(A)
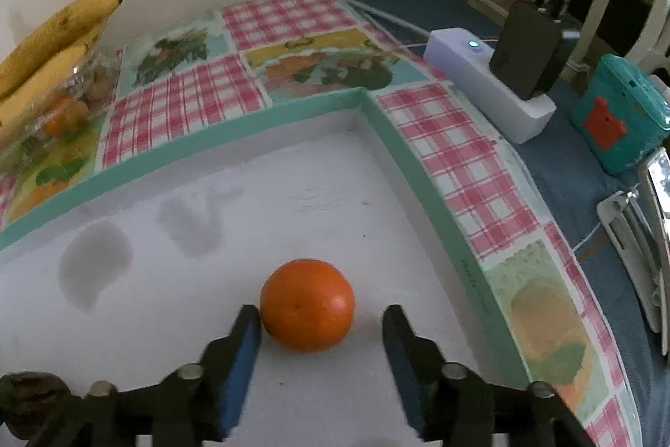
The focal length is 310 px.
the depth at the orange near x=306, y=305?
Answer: Around 101mm
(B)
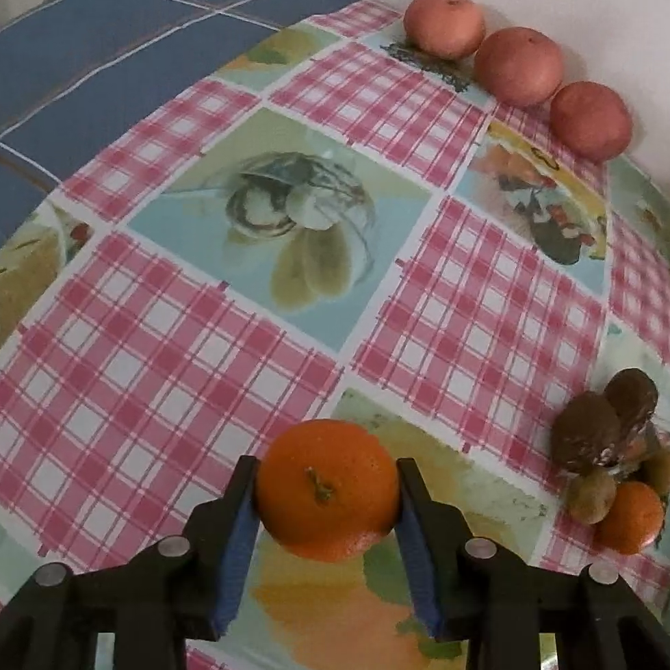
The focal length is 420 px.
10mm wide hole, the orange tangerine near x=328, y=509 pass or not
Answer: No
